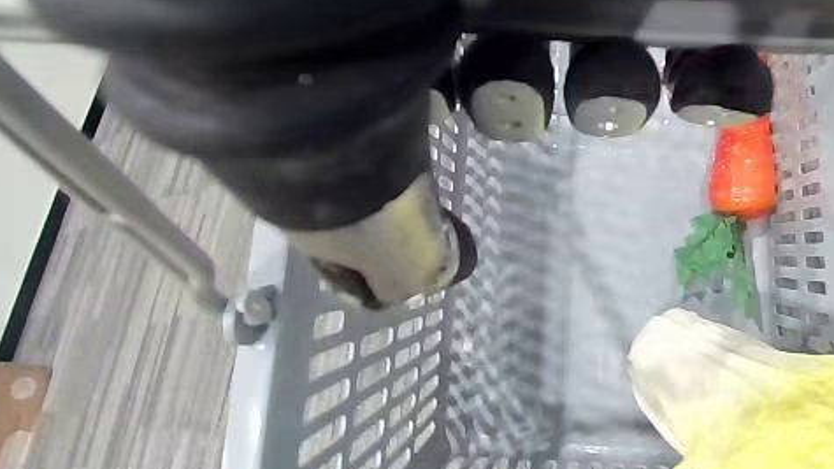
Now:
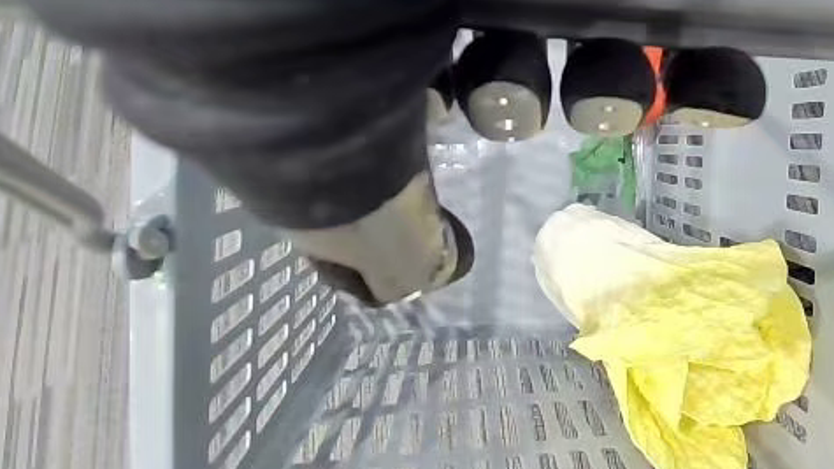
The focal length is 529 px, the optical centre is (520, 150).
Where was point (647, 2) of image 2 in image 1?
moved
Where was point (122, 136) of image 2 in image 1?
hidden
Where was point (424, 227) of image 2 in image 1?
on the gripper
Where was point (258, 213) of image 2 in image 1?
on the gripper
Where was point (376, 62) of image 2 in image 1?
on the gripper
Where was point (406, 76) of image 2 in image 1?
on the gripper
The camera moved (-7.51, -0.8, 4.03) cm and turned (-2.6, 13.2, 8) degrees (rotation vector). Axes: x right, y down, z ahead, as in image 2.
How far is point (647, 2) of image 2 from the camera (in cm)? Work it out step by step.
Match in image 1: it moved, so can't triangulate
Depth ≈ 7.7 cm
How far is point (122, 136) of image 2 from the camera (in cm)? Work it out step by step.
Match in image 1: hidden, so can't triangulate
Depth ≈ 100.3 cm
